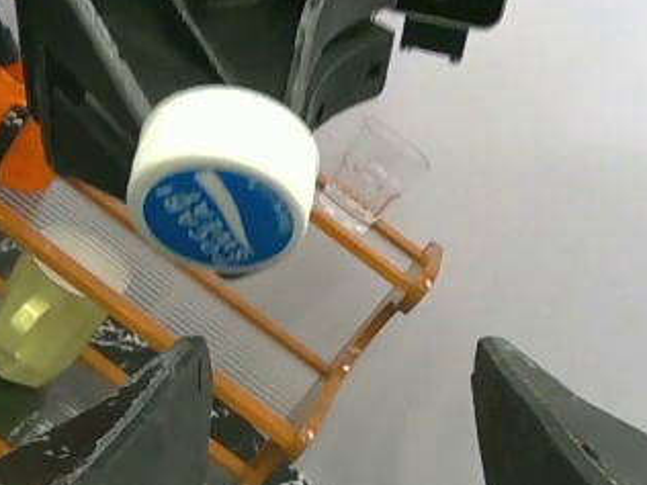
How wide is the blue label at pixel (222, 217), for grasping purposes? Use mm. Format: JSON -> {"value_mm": 24}
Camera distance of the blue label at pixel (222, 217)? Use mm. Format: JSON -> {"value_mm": 126}
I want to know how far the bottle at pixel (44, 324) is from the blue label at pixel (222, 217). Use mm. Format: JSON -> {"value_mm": 533}
